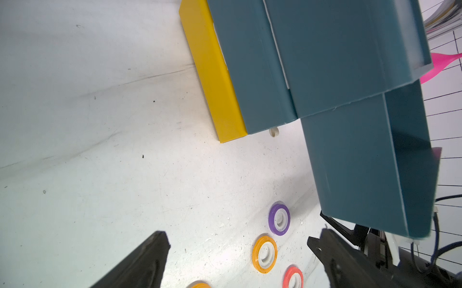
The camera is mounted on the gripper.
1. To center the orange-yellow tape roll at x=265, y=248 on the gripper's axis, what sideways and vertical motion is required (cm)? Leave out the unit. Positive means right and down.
(+5.4, +21.2)
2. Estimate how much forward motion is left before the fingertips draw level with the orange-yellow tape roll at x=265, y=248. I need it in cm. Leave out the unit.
12.5
